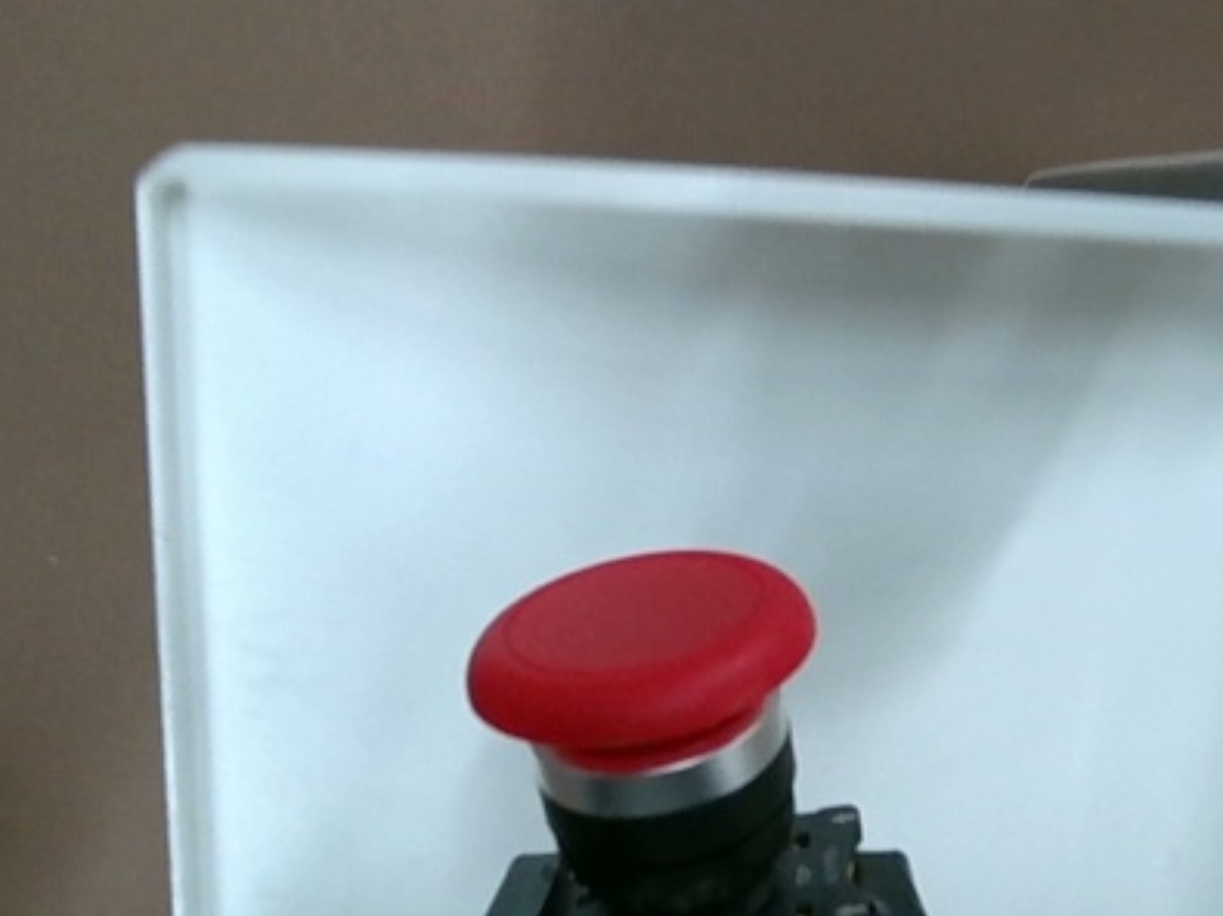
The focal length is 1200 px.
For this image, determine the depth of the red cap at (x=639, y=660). Roughly 12.9 centimeters from the viewpoint.
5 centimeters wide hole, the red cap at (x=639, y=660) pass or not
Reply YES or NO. YES
